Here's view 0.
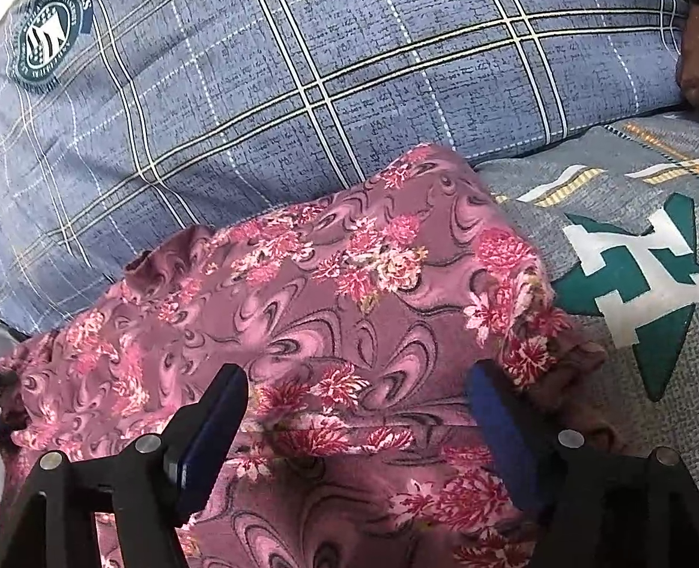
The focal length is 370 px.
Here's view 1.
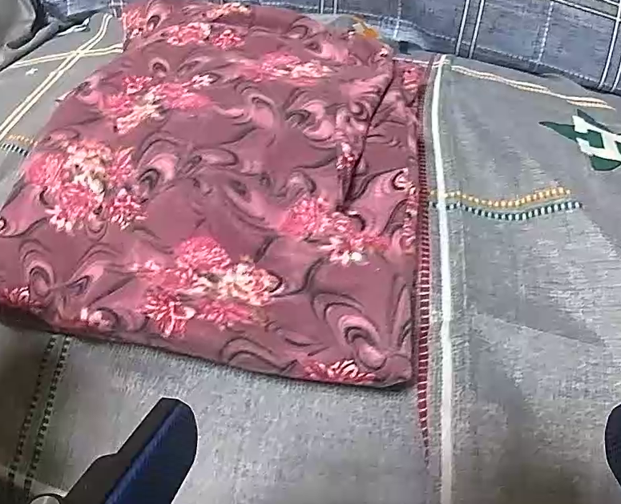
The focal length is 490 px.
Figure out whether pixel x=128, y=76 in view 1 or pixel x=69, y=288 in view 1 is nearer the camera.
Pixel x=69, y=288 in view 1
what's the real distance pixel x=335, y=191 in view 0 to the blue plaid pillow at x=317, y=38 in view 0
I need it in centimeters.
11.5 centimeters
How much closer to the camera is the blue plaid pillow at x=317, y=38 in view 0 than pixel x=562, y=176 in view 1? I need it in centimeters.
5.0 centimeters
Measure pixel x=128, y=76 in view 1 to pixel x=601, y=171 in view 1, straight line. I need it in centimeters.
32.1 centimeters
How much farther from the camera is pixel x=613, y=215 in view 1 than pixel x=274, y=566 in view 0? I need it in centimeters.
15.9 centimeters
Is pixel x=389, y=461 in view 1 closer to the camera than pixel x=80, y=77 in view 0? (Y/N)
Y
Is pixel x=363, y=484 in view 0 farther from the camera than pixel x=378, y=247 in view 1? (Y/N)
N
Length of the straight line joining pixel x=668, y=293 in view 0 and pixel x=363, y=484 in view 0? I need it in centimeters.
12.3 centimeters
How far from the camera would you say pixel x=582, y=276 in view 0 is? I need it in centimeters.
12.3 centimeters
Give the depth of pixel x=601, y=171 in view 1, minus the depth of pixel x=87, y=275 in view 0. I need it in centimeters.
-5.9 centimeters
